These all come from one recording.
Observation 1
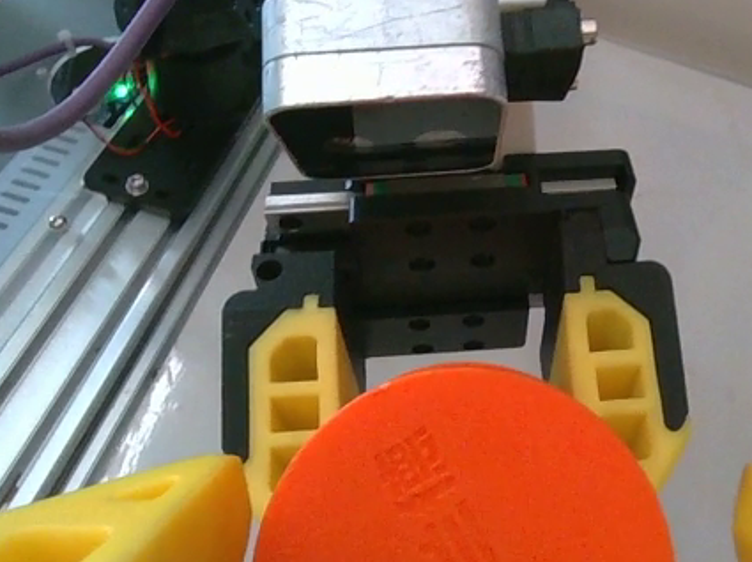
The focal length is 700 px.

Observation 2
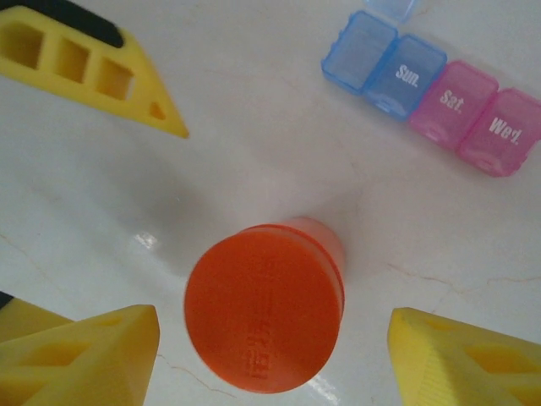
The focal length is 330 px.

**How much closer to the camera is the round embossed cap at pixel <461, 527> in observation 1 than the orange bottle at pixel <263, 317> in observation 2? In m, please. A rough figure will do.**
0.02

